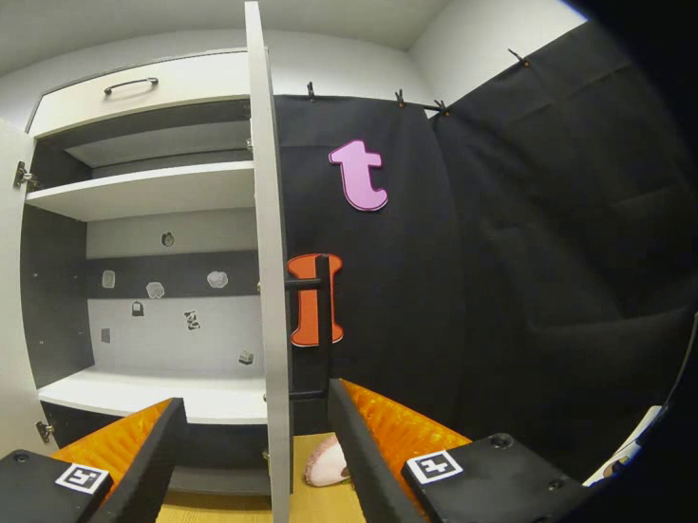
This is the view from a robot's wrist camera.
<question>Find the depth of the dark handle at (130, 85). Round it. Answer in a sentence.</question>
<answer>The range from the camera to the dark handle at (130, 85) is 16 in.</answer>
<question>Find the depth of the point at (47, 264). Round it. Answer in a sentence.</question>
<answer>The range from the camera to the point at (47, 264) is 16 in.</answer>
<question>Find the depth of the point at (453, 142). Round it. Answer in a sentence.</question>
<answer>The range from the camera to the point at (453, 142) is 43 in.</answer>
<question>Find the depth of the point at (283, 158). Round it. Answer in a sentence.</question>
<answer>The range from the camera to the point at (283, 158) is 37 in.</answer>
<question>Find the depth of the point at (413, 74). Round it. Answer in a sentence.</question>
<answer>The range from the camera to the point at (413, 74) is 65 in.</answer>
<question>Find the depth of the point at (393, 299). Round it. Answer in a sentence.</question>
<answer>The range from the camera to the point at (393, 299) is 39 in.</answer>
